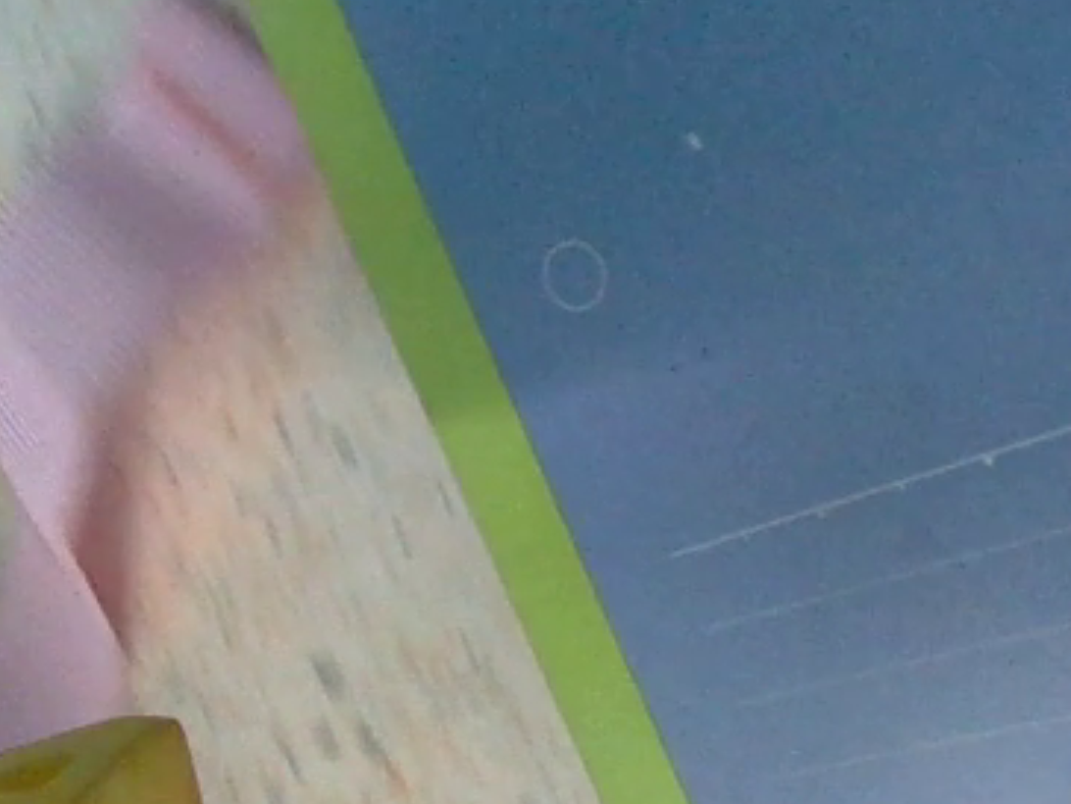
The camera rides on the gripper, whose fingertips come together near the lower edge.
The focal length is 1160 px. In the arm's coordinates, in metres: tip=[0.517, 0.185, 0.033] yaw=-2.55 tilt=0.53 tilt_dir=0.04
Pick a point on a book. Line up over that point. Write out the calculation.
Book: at (951, 160)
Spot straight below the gripper: (729, 685)
Gap right in the image ≈ 0.018 m
Gap up in the image ≈ 0.049 m
Image right, in the arm's axes = (cos(yaw), sin(yaw)) = (cos(-2.55), sin(-2.55)) = (-0.830, -0.558)
Image up, in the arm's axes = (-sin(yaw), cos(yaw)) = (0.558, -0.830)
Move = gap right · image right + gap up · image up = 0.018 · (-0.830, -0.558) + 0.049 · (0.558, -0.830) = (0.012, -0.051) m
Target = tip + move = (0.517, 0.185) + (0.012, -0.051) = (0.529, 0.134) m
Distance to move = √(0.012² + (-0.051)²) = 0.052 m
Already lined up (within 0.02 m)? 0.052 ≥ 0.02, so no
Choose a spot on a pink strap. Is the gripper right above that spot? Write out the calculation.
Pink strap: at (98, 337)
Spot straight below the gripper: (729, 685)
Gap right in the image ≈ -0.084 m
Gap up in the image ≈ 0.027 m
Image right, in the arm's axes = (cos(yaw), sin(yaw)) = (cos(-2.55), sin(-2.55)) = (-0.830, -0.558)
Image up, in the arm's axes = (-sin(yaw), cos(yaw)) = (0.558, -0.830)
Move = gap right · image right + gap up · image up = -0.084 · (-0.830, -0.558) + 0.027 · (0.558, -0.830) = (0.085, 0.024) m
Target = tip + move = (0.517, 0.185) + (0.085, 0.024) = (0.602, 0.209) m
Distance to move = √(0.085² + 0.024²) = 0.088 m
Lined up (within 0.02 m)? 0.088 ≥ 0.02, so no
